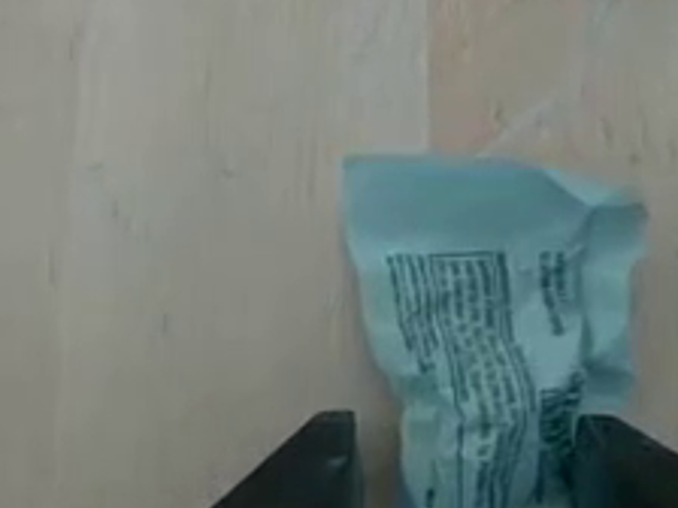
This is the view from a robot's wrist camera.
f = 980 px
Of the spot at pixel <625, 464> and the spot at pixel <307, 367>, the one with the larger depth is the spot at pixel <307, 367>.
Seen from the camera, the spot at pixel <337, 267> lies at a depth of 114 mm.
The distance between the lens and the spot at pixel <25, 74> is 118 mm.
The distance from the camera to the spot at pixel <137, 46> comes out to 119 mm.
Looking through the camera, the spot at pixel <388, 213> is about 115 mm away.
